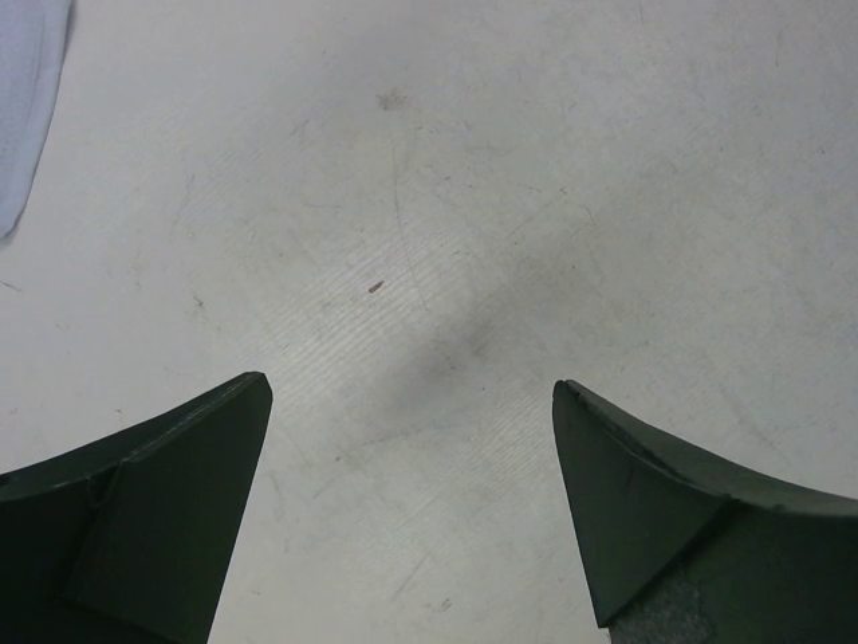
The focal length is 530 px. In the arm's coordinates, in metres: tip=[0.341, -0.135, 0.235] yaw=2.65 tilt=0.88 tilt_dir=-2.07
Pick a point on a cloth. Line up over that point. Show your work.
Cloth: at (34, 26)
Spot straight below the gripper: (420, 352)
Gap right in the image ≈ -0.263 m
Gap up in the image ≈ 0.219 m
Image right, in the arm's axes = (cos(yaw), sin(yaw)) = (cos(2.65), sin(2.65)) = (-0.882, 0.472)
Image up, in the arm's axes = (-sin(yaw), cos(yaw)) = (-0.472, -0.882)
Move = gap right × image right + gap up × image up = -0.263 × (-0.882, 0.472) + 0.219 × (-0.472, -0.882) = (0.129, -0.317) m
Goal = tip + move = (0.341, -0.135) + (0.129, -0.317) = (0.470, -0.452) m
Length of the move = √(0.129² + (-0.317)²) = 0.342 m
Lined up already (within 0.02 m)? 0.342 ≥ 0.02, so no
